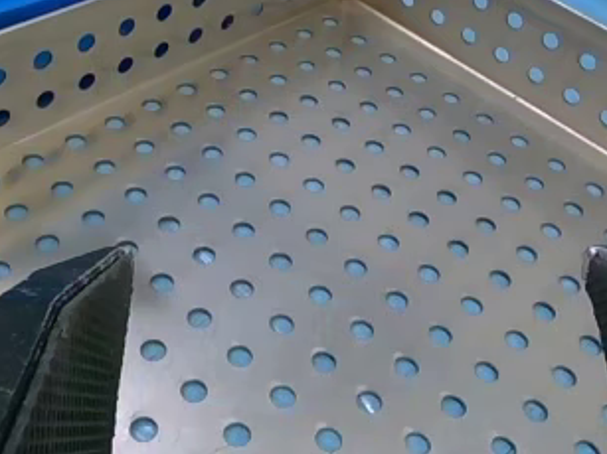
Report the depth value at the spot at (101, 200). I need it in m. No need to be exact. 0.22
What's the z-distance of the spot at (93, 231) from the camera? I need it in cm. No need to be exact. 21
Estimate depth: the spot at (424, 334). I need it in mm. 210
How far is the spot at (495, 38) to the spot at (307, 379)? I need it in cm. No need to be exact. 16
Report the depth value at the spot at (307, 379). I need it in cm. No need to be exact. 19
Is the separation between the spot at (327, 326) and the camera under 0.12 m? nope
